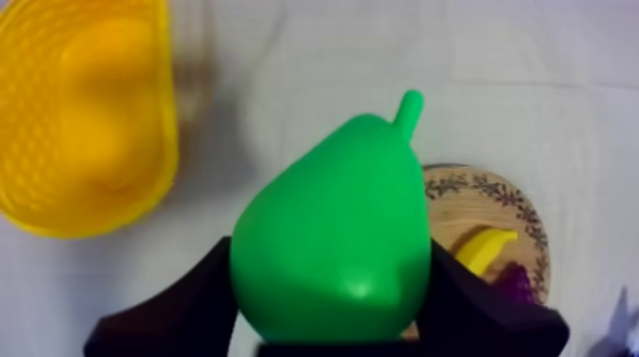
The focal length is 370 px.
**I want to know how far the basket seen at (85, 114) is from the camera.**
About 33.4 centimetres from the camera.

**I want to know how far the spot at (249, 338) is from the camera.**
About 38.4 centimetres from the camera.

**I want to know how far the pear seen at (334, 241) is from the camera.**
About 10.0 centimetres from the camera.

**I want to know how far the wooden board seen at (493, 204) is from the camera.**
About 41.2 centimetres from the camera.

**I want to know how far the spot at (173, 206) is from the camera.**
About 36.9 centimetres from the camera.

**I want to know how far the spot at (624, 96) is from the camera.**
About 45.0 centimetres from the camera.

